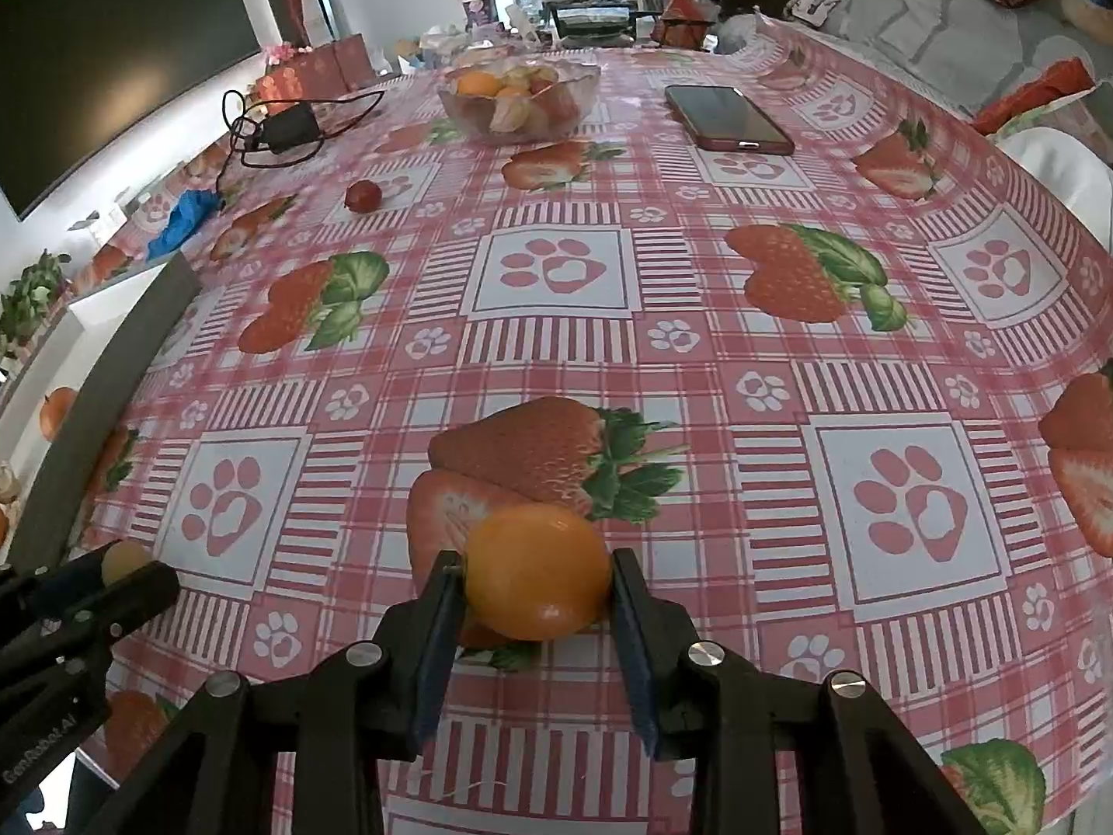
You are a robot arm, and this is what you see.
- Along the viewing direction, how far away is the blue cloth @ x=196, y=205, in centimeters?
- That's 35.1 centimeters.
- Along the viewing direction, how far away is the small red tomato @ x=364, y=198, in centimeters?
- That's 26.9 centimeters.
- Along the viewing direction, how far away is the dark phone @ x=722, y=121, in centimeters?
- That's 28.6 centimeters.
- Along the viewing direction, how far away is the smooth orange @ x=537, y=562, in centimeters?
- That's 10.2 centimeters.
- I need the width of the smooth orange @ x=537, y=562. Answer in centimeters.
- About 3.3 centimeters, judging by the image.
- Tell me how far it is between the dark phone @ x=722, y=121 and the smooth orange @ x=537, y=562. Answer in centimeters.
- ~35.5 centimeters
